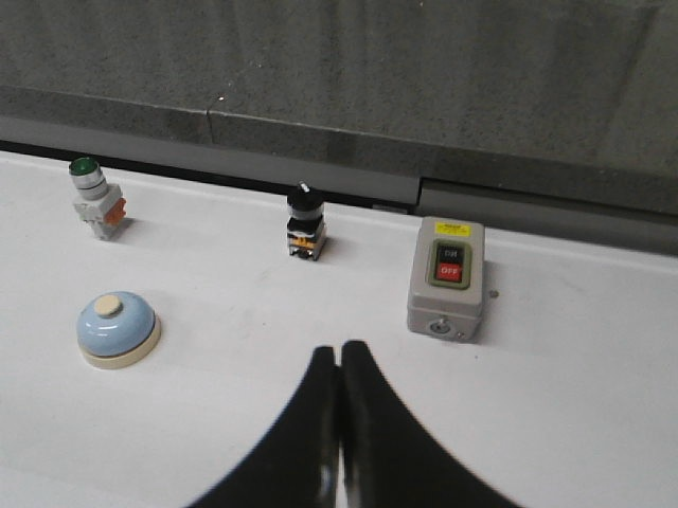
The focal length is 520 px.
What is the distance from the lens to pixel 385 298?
47.5cm

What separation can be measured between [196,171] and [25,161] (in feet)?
0.673

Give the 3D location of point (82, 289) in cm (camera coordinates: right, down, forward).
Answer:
(-23.1, 4.4, 47.9)

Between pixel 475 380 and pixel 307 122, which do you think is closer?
pixel 475 380

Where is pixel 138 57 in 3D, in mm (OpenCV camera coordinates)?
(-230, -214, 612)

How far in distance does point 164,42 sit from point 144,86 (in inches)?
4.51

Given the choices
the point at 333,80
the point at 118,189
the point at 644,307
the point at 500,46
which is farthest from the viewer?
the point at 500,46

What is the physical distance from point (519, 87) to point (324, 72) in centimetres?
21.6

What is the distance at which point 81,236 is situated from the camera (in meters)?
0.533

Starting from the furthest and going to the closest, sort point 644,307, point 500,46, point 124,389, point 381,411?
point 500,46
point 644,307
point 124,389
point 381,411

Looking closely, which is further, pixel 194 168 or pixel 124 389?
pixel 194 168

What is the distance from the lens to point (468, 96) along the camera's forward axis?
0.558m

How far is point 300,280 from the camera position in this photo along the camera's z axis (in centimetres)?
49.0

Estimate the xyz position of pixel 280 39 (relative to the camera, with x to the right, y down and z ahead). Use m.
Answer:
(-0.070, -0.255, 0.661)

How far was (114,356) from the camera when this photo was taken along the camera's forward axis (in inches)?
16.12

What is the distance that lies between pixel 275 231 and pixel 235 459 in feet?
0.781

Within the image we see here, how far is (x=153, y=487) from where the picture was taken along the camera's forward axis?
351mm

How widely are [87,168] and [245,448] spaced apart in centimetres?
29.0

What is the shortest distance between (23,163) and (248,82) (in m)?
0.288

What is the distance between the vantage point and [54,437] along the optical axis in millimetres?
375

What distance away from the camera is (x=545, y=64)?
620 millimetres

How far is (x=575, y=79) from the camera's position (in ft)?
1.938

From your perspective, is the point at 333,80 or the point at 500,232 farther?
the point at 333,80
